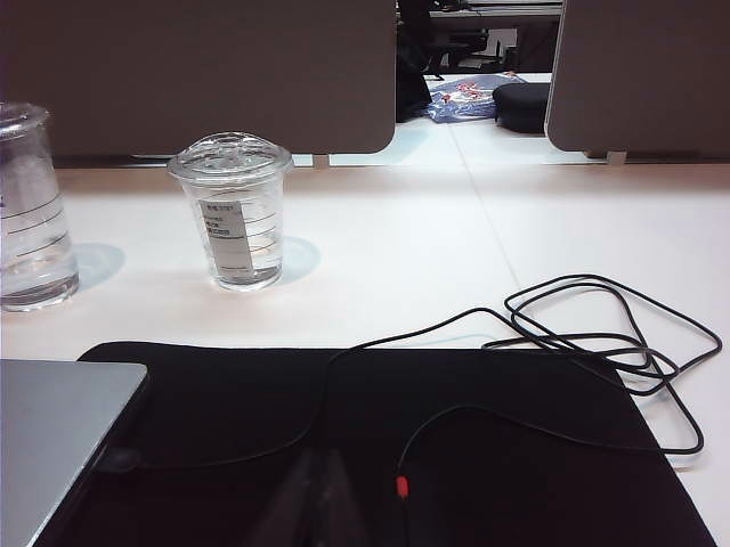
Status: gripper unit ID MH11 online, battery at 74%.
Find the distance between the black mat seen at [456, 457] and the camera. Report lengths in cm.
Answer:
around 27.9 cm
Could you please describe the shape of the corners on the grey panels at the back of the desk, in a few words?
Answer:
Rounded
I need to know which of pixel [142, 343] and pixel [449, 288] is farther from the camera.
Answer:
pixel [449, 288]
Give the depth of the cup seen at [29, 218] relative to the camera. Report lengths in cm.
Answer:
around 39.0 cm
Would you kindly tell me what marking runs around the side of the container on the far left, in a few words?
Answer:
Thin dark horizontal lines
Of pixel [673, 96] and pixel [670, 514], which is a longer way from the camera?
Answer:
pixel [673, 96]
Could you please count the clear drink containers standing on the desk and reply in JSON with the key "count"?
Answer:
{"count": 2}
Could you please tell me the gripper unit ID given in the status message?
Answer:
MH11
